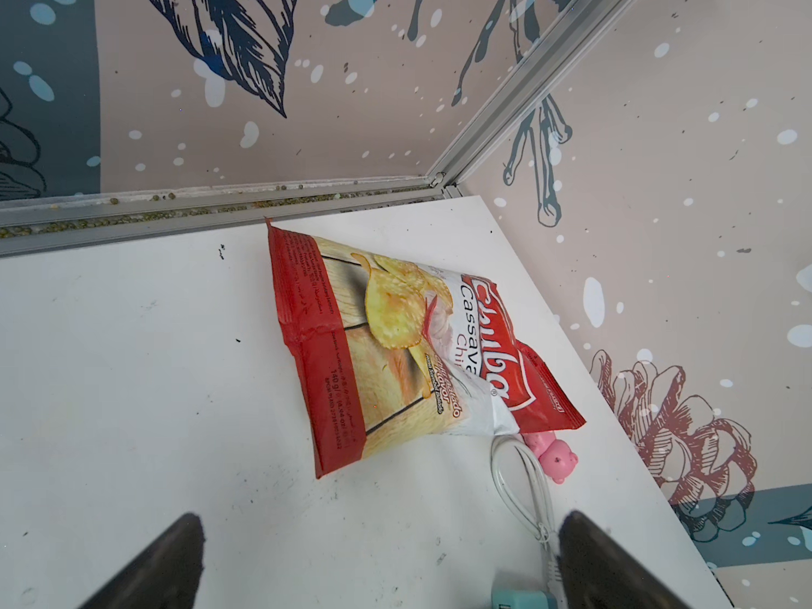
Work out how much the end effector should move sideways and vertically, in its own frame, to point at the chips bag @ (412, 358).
To line the gripper up with the chips bag @ (412, 358) in its own frame, it should move 26 mm right and 52 mm down.
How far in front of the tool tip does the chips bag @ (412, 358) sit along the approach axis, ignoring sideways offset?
In the gripper's forward direction, the gap from the tips to the chips bag @ (412, 358) measures 160 mm.
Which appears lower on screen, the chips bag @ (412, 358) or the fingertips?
The fingertips are lower in the picture.
